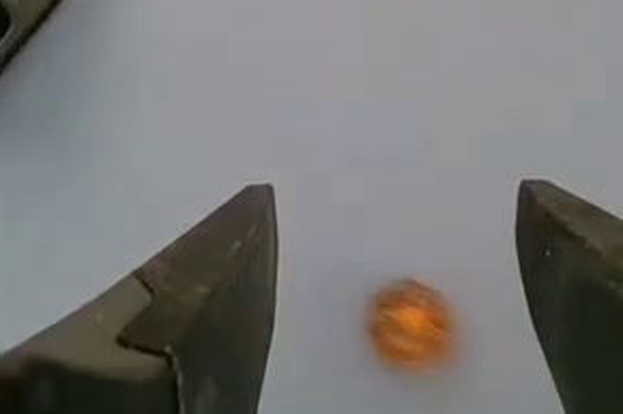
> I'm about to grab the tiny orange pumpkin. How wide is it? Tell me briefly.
Side to side, the width of the tiny orange pumpkin is about 25 mm.
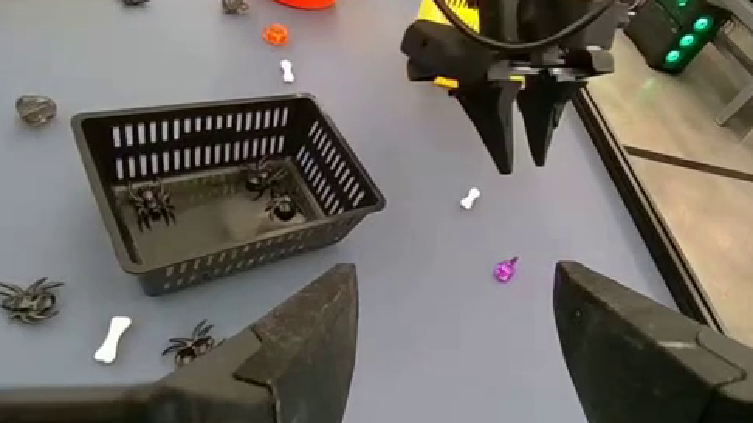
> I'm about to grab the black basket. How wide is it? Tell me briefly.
Side to side, the width of the black basket is about 108 mm.
